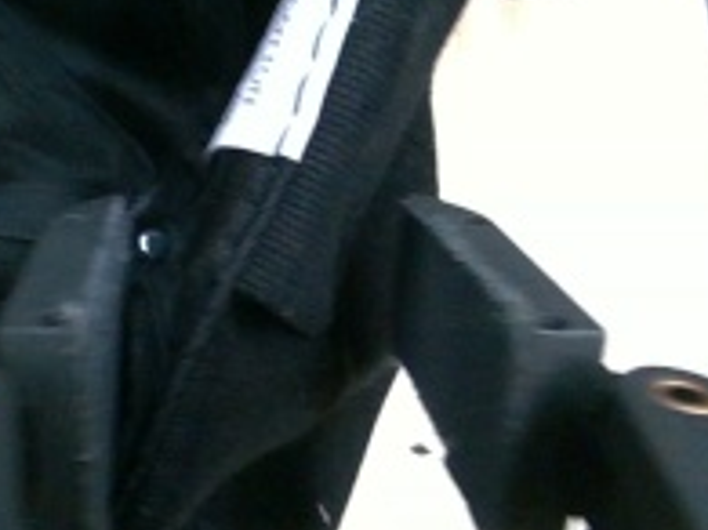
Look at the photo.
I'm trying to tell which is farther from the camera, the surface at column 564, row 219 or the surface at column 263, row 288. The surface at column 564, row 219.
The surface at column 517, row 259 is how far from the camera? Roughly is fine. 88 mm.
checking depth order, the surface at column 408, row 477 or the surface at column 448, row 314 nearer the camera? The surface at column 448, row 314.
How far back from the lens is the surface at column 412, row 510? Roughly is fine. 181 mm.
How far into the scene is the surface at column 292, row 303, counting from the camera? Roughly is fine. 93 mm.
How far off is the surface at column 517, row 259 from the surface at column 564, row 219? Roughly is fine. 131 mm.
